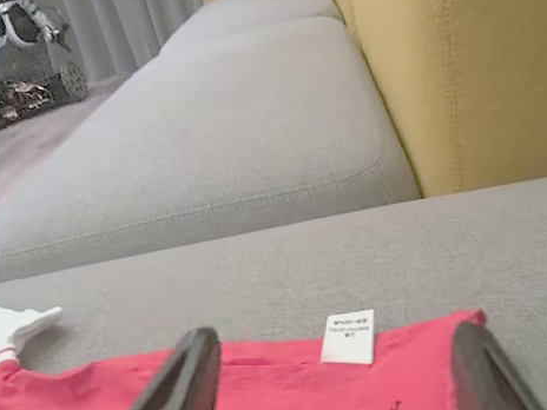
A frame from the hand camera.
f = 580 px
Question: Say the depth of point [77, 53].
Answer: About 371.4 centimetres.

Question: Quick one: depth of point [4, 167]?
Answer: About 247.2 centimetres.

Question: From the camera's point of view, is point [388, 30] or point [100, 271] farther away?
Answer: Point [388, 30].

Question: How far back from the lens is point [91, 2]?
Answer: About 372.3 centimetres.

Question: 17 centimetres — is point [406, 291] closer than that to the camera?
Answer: No.

